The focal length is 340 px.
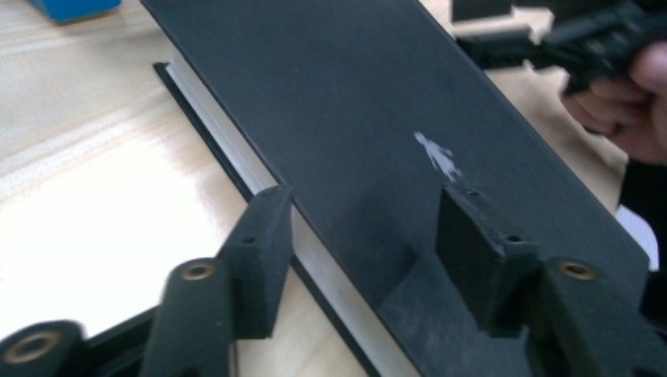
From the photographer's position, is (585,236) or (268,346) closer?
(268,346)

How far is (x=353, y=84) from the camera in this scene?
0.14 m

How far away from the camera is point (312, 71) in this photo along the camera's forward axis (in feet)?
0.45

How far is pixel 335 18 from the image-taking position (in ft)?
0.53

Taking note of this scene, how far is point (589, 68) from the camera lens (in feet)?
0.56

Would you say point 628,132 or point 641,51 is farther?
point 628,132

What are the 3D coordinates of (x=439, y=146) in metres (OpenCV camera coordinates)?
(0.047, -0.019, 0.150)

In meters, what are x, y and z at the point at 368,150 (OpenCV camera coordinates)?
(0.013, -0.015, 0.128)

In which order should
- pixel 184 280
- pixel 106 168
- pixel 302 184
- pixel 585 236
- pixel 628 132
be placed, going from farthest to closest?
pixel 628 132 → pixel 585 236 → pixel 106 168 → pixel 302 184 → pixel 184 280

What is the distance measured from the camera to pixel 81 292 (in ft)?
0.35

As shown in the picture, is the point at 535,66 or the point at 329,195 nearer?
the point at 329,195

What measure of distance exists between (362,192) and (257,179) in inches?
1.85

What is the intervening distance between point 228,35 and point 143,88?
0.05m

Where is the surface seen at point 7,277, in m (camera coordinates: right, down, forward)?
(-0.097, 0.026, 0.101)

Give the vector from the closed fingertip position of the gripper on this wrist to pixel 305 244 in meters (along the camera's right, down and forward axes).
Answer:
(-0.019, 0.012, 0.007)

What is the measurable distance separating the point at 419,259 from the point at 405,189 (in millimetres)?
27

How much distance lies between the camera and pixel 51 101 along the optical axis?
5.01 inches

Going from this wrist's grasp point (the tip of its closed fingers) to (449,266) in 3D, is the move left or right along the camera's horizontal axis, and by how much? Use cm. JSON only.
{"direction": "right", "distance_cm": 2.2}

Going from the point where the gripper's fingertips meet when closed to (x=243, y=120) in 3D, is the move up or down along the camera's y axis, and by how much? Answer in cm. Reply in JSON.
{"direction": "up", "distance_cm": 2.9}

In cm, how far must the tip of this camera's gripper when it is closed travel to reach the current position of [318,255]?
2.3

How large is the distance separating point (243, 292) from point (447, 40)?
177mm

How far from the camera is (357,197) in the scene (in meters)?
0.11

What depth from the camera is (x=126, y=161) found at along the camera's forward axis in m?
0.13

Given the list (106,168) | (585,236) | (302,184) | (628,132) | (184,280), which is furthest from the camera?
(628,132)

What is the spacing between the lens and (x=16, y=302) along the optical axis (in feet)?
0.33

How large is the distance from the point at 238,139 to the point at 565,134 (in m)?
0.27

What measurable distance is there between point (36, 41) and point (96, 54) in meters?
0.02
